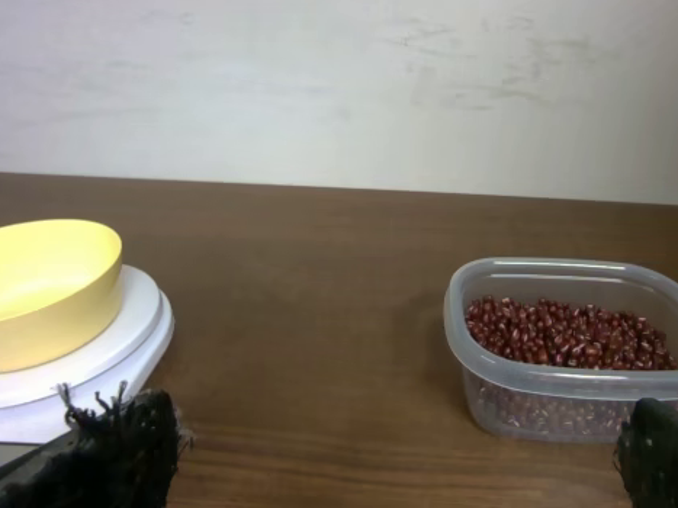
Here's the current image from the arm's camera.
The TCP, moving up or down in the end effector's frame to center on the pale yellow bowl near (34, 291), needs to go 10 cm down.
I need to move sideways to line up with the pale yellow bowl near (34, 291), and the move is 27 cm to the left.
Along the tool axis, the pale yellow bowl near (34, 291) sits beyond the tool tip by 22 cm.
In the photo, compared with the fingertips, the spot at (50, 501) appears lower.
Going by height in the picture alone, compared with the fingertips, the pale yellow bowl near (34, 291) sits higher.
